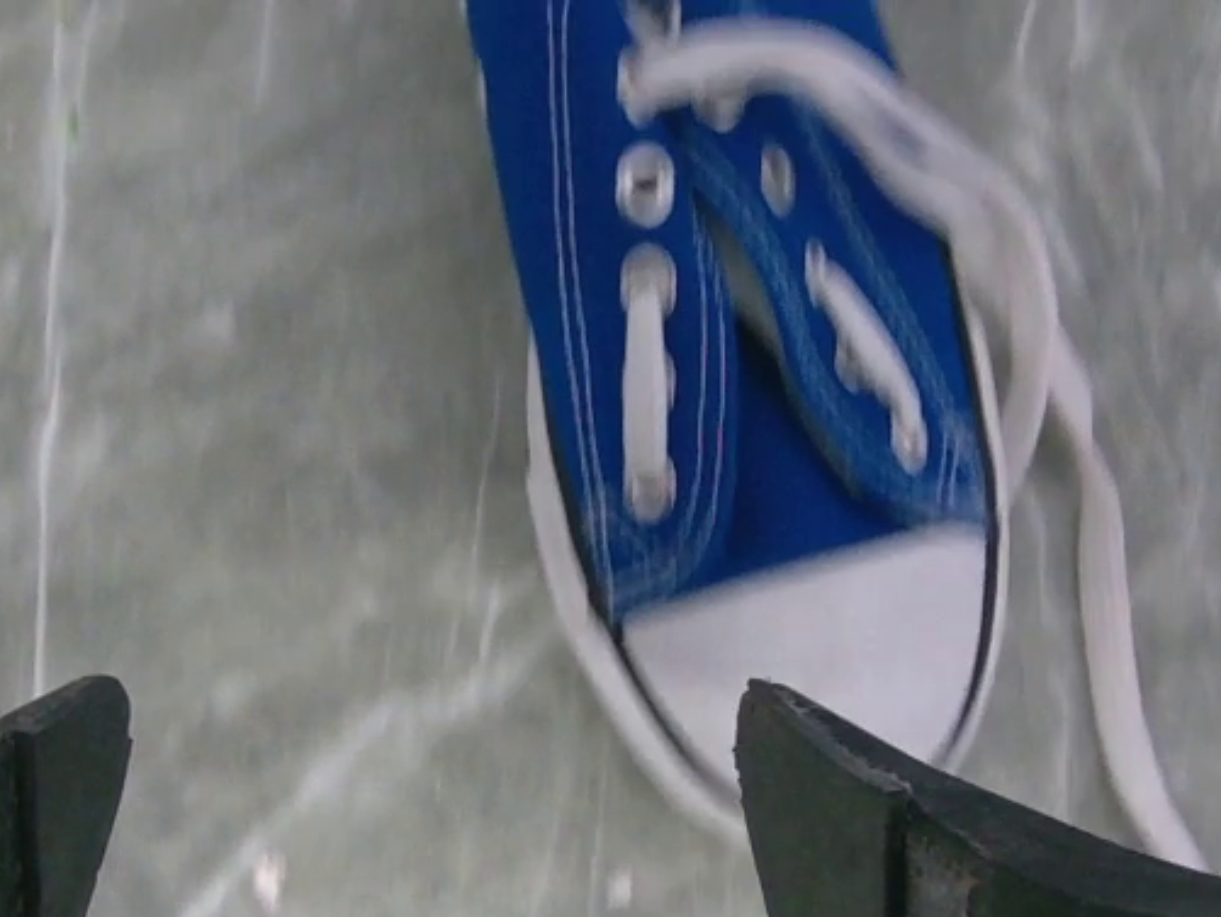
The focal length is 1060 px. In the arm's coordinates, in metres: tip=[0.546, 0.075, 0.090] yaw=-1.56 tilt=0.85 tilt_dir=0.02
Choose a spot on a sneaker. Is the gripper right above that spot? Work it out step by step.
Sneaker: pixel (774, 242)
Going straight down, the gripper lands at: (447, 659)
Offset right in the picture ~ 0.057 m
Offset up in the picture ~ 0.074 m
Picture right, in the arm's axes = (cos(yaw), sin(yaw)) = (cos(-1.56), sin(-1.56)) = (0.011, -1.000)
Picture up, in the arm's axes = (-sin(yaw), cos(yaw)) = (1.000, 0.011)
Move = offset right * picture right + offset up * picture up = 0.057 * (0.011, -1.000) + 0.074 * (1.000, 0.011) = (0.075, -0.056) m
New position = tip + move = (0.546, 0.075) + (0.075, -0.056) = (0.621, 0.019) m
Distance to move = sqrt(0.075**2 + (-0.056)**2) = 0.094 m
Lined up (within 0.02 m)? 0.094 >= 0.02, so no
